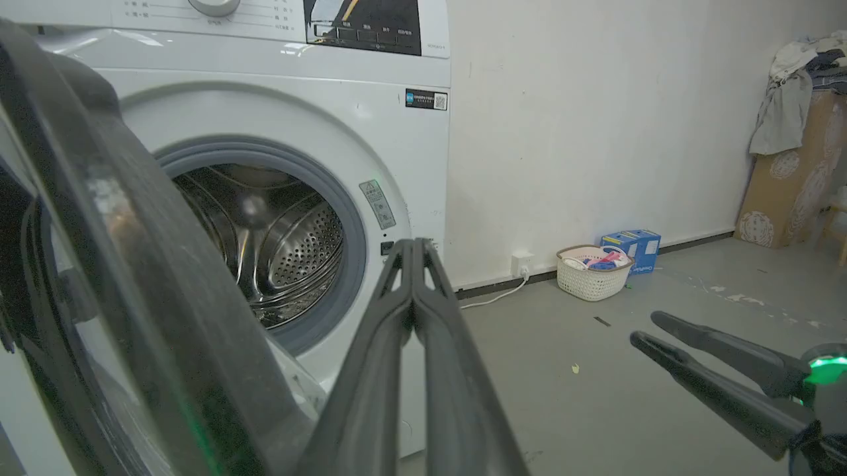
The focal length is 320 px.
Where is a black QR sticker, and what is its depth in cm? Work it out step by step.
Location: (426, 99)
Edge pixels: (405, 97), (447, 101)
Size in pixels = √((447 - 405)² + (101 - 97)²) = 42 px
True size ≈ 6.0 cm
Depth = focal length × true size / size in pixels = 320 × 6.0 / 42 = 45.7 cm
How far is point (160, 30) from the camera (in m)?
0.320
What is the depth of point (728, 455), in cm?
65.6
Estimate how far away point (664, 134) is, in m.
1.443
